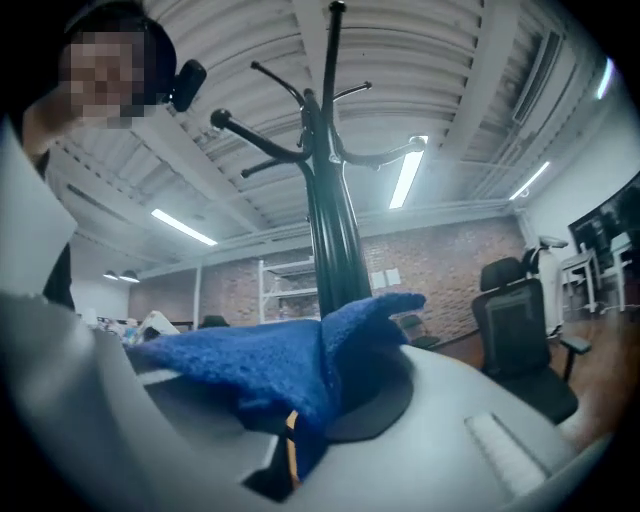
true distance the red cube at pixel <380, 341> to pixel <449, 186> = not visible
pixel <265, 192> distance from lens = 2.33 metres
far object pixel <231, 233> vs the pole at pixel <336, 240> = pixel <231, 233>
measured depth of pixel <368, 268> = 2.79 metres
